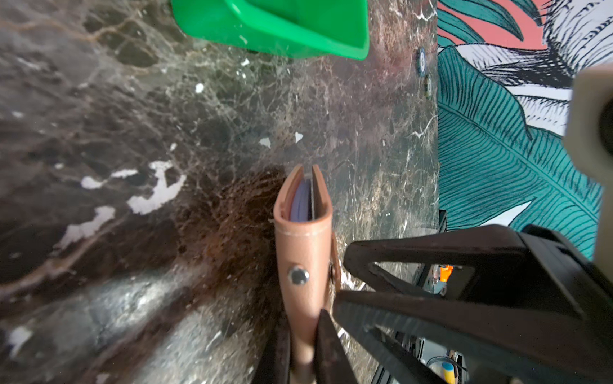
the point at (233, 341) distance from viewpoint: 119 mm
z offset the point at (386, 147) from the point at (33, 187): 211 mm
front-most of the point at (52, 207), the point at (269, 240): The point at (52, 207)
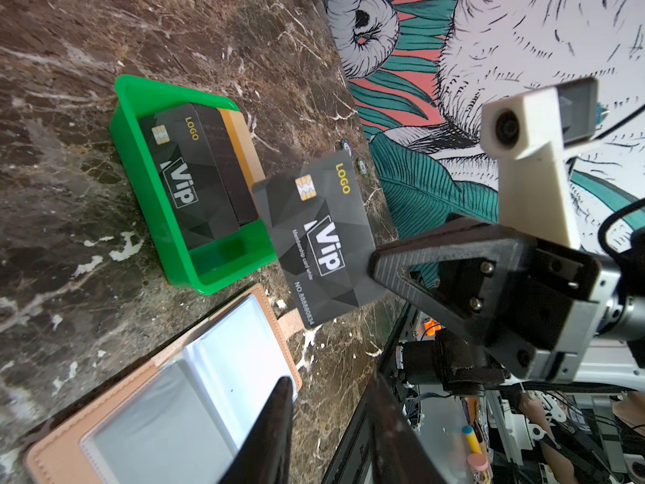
the point at (568, 315) distance from viewpoint: 127 mm
front-most of the point at (13, 345), the point at (272, 273): The point at (13, 345)
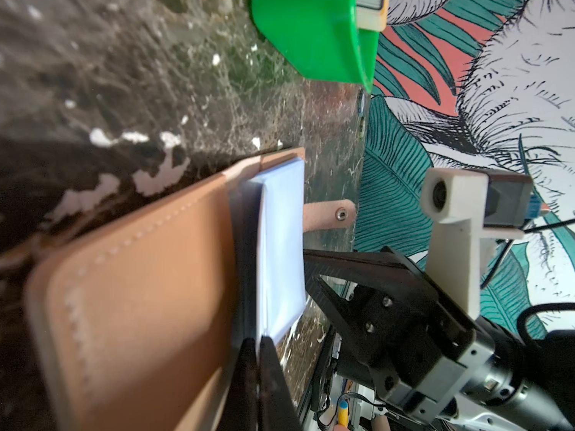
the point at (179, 332) distance from viewpoint: 73 mm
front-most of the point at (454, 196), the point at (244, 326): The point at (244, 326)
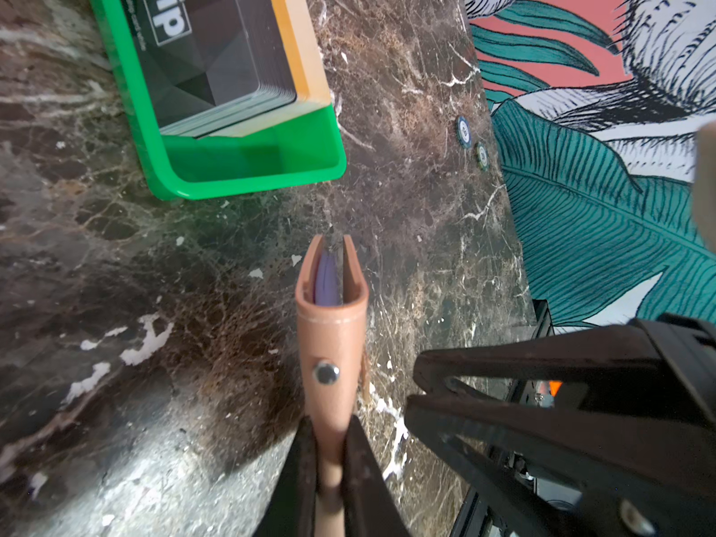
the point at (324, 470) distance from viewpoint: 82 mm
